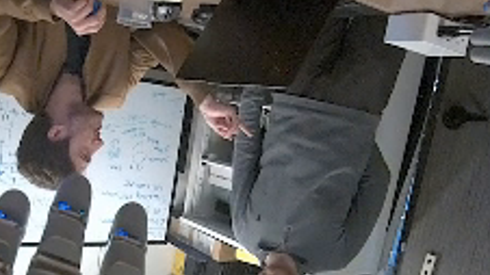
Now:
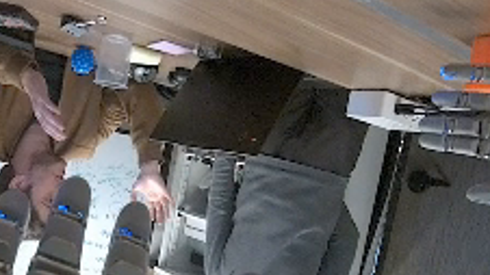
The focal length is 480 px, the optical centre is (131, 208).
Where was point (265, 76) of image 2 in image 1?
[295, 9]
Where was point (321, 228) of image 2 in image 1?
[352, 169]
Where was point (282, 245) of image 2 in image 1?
[311, 187]
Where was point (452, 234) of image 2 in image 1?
[489, 171]
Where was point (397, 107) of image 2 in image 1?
[440, 29]
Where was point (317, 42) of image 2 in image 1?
out of view
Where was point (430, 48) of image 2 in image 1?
out of view
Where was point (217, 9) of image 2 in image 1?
out of view
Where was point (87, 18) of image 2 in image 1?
out of view
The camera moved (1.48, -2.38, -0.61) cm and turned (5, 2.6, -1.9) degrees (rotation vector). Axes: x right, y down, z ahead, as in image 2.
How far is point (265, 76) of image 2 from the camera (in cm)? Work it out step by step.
Same point in image 1: (295, 9)
Lens distortion: small, but non-square pixels can throw off triangulation
Estimated depth ≈ 88.8 cm
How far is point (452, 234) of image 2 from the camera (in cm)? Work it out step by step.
Same point in image 1: (489, 171)
Lens distortion: small
With the camera's turn undone = (489, 171) rotated by (-5, -2.6, 1.9) degrees = (456, 225)
Shift in y = 225 - 234 = -9 px, too small to triangulate
Estimated depth ≈ 193.5 cm
